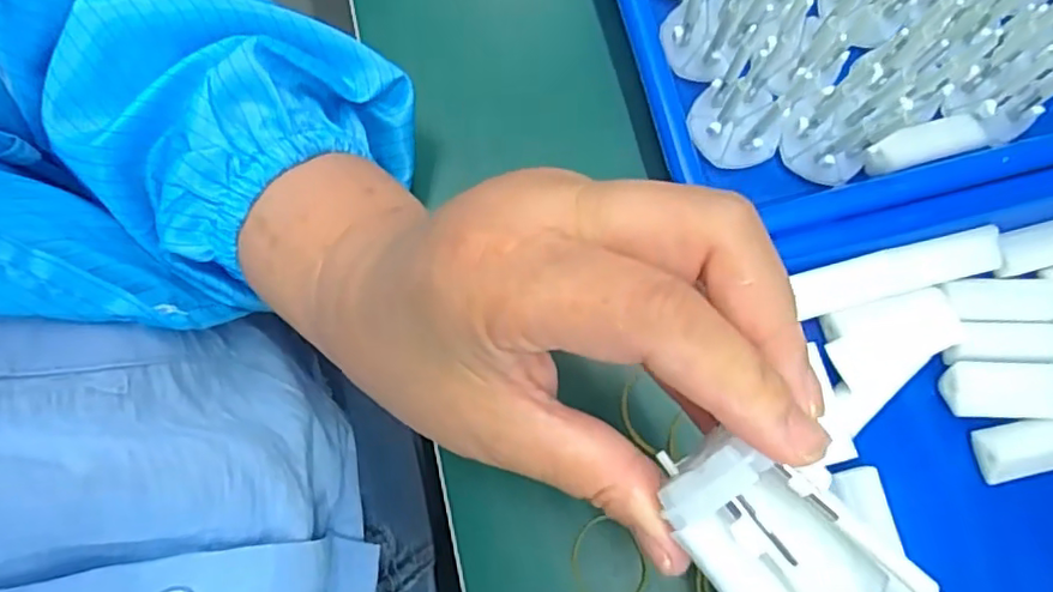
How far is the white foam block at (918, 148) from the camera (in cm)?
29.1
